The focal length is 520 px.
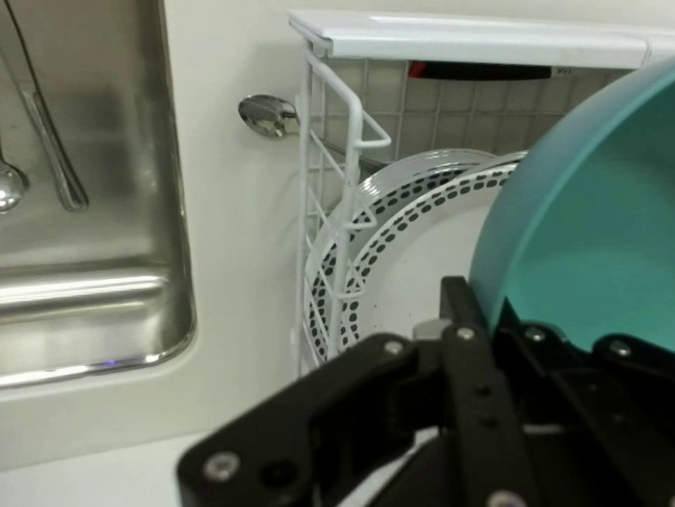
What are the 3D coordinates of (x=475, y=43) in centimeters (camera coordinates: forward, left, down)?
(29.0, -7.9, -12.0)

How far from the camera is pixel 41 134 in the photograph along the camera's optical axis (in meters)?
0.518

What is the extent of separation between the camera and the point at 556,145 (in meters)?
0.144

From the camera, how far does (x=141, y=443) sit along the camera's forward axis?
568mm

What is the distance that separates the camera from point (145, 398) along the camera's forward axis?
0.539 meters

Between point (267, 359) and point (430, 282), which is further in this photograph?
point (267, 359)

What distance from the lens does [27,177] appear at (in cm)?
53.8

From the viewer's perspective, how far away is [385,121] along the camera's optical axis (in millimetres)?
442

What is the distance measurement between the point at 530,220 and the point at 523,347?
0.035 metres

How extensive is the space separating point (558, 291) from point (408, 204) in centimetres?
18.3

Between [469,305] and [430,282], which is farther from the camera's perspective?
[430,282]

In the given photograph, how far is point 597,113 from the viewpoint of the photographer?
13.8 cm

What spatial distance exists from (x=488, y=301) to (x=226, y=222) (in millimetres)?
345

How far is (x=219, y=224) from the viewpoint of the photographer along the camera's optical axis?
0.457 meters

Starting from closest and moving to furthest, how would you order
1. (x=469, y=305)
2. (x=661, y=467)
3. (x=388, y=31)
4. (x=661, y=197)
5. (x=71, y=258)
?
(x=661, y=467), (x=469, y=305), (x=661, y=197), (x=388, y=31), (x=71, y=258)

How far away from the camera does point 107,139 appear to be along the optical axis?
1.751ft

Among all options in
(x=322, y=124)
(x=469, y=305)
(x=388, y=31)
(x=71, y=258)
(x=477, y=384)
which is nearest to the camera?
(x=477, y=384)

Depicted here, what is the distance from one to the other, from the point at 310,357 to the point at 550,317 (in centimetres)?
29.5

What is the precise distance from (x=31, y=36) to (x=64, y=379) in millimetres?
313

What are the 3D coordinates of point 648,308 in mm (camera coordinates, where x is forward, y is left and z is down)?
(213, -134, 24)

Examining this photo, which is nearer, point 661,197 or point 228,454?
point 228,454

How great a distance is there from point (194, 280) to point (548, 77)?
36.6cm

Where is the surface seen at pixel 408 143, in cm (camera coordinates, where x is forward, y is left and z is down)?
(45.7, -6.4, -9.8)
